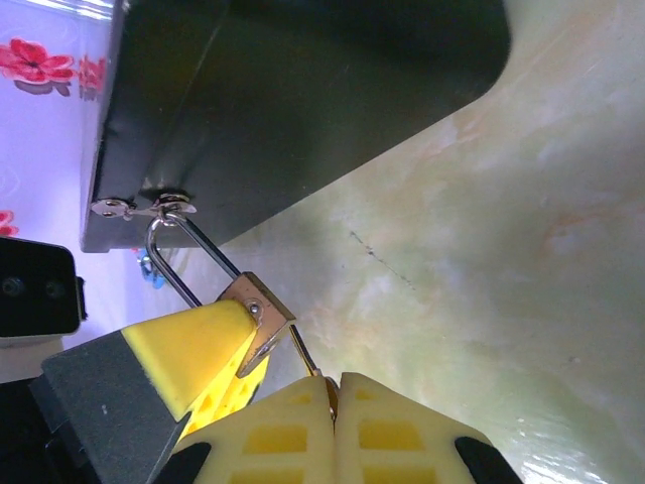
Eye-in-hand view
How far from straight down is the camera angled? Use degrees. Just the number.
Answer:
57
